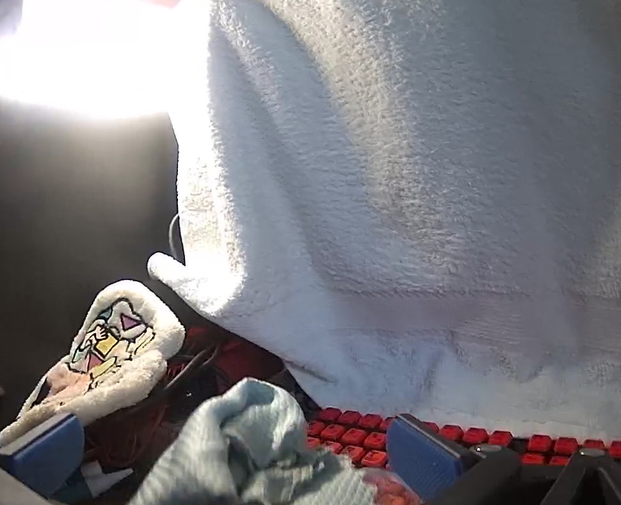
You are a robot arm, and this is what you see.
[INFO] which farther the white towel near (465, 148) or point (137, 205): point (137, 205)
[INFO] point (101, 474) or point (82, 257) farther away: point (82, 257)
[INFO] closest between point (96, 84) and point (248, 57): point (248, 57)
[INFO] viewer distance to point (567, 185) (centimetres): 27.4
